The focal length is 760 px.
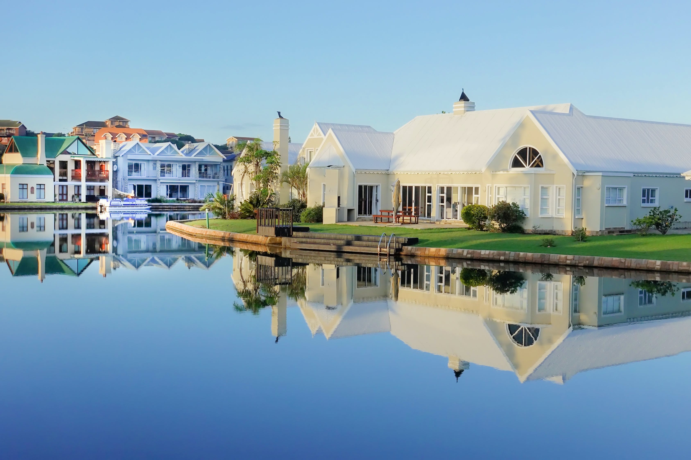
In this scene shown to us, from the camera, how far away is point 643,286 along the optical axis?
65.8 ft

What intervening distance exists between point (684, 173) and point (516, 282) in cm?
986

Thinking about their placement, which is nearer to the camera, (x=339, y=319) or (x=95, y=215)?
(x=339, y=319)

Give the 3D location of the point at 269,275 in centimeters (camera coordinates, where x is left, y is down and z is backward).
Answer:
(229, 138, -2277)

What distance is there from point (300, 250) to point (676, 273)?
14.4 metres

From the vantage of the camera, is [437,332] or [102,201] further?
[102,201]

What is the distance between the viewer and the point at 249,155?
45.7 meters

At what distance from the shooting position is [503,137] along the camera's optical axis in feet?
115

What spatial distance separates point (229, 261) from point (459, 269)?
8.32 meters

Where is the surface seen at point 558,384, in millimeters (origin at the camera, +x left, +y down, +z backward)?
(-3131, 2266, -11102)

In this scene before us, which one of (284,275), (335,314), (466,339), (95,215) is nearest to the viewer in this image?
(466,339)

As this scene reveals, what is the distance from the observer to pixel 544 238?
91.9 feet

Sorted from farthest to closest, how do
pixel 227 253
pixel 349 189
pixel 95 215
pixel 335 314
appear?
1. pixel 95 215
2. pixel 349 189
3. pixel 227 253
4. pixel 335 314

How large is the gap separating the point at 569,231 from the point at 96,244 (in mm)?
20632

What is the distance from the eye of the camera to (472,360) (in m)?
12.4

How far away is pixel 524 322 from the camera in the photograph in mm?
15469

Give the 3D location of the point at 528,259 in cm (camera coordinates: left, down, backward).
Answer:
(-615, 99, -2539)

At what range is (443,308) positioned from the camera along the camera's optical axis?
17.3 metres

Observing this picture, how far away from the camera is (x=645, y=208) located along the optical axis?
31.5m

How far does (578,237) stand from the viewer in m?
27.9

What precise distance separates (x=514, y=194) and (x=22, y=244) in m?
21.6

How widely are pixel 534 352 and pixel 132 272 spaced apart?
15.5m
